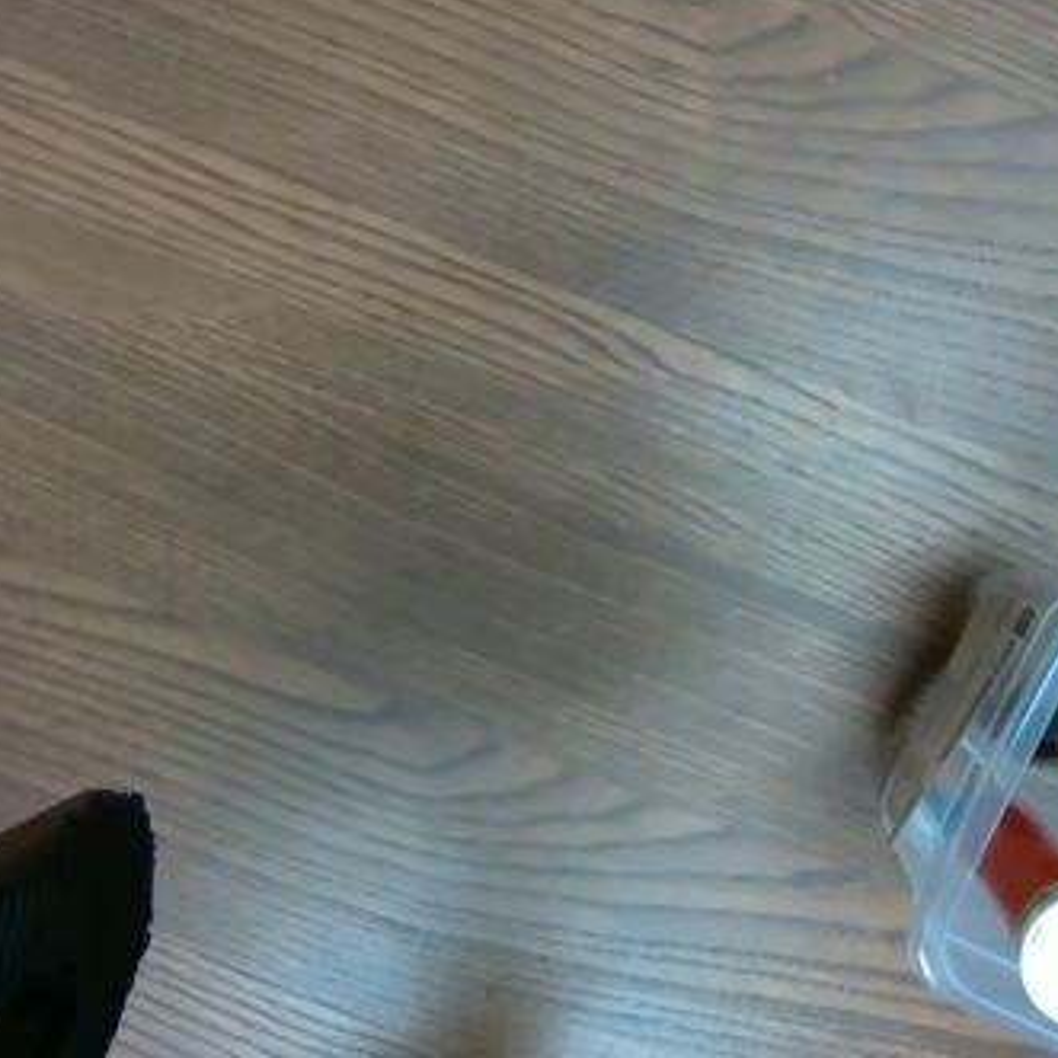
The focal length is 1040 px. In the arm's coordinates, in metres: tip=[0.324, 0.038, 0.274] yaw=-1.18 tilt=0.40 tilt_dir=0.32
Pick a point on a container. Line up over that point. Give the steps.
Container: pixel (976, 746)
Spot straight below the gripper: (622, 536)
Error right in the image ≈ 0.103 m
Error up in the image ≈ -0.053 m
Image right, in the arm's axes = (cos(yaw), sin(yaw)) = (cos(-1.18), sin(-1.18)) = (0.381, -0.925)
Image up, in the arm's axes = (-sin(yaw), cos(yaw)) = (0.925, 0.381)
Move = error right · image right + error up · image up = 0.103 · (0.381, -0.925) + (-0.053) · (0.925, 0.381) = (-0.010, -0.115) m
Goal = tip + move = (0.324, 0.038) + (-0.010, -0.115) = (0.314, -0.077) m
Distance to move = √((-0.010)² + (-0.115)²) = 0.115 m
Lined up to begin with (within 0.02 m)? 0.115 ≥ 0.02, so no
